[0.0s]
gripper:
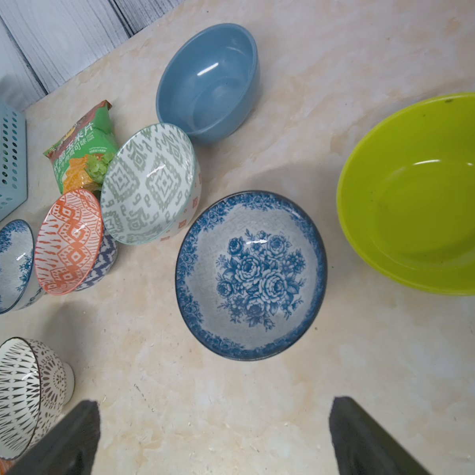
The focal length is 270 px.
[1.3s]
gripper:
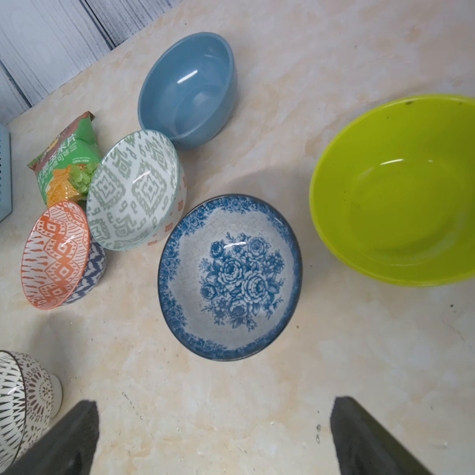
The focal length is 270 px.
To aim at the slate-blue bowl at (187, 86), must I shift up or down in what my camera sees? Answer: up
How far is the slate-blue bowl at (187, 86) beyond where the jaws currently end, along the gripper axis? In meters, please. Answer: 0.292
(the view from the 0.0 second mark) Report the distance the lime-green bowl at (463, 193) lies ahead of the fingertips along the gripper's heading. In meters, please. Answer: 0.113
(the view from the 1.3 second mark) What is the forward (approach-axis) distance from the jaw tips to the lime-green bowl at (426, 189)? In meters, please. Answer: 0.122
